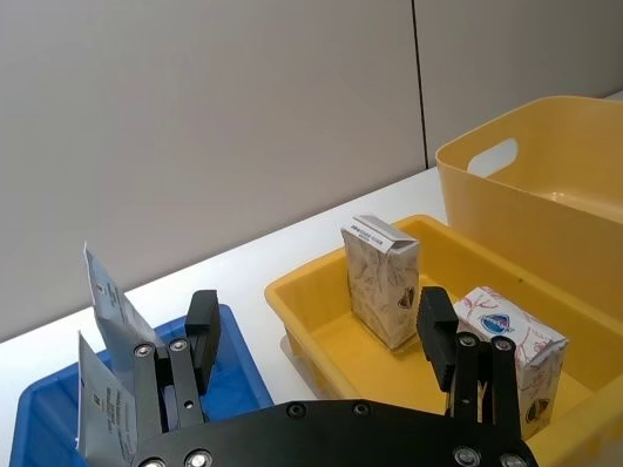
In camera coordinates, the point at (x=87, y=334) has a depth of 53.9 cm.
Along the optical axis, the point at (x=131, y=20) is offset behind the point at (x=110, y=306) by 17.3 cm.
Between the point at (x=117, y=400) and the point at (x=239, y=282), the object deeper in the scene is the point at (x=239, y=282).
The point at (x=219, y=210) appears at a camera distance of 60.1 cm.
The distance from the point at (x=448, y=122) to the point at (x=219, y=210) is 35.5 cm.
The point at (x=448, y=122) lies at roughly 68.5 cm from the camera.
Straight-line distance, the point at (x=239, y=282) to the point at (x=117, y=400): 33.6 cm.
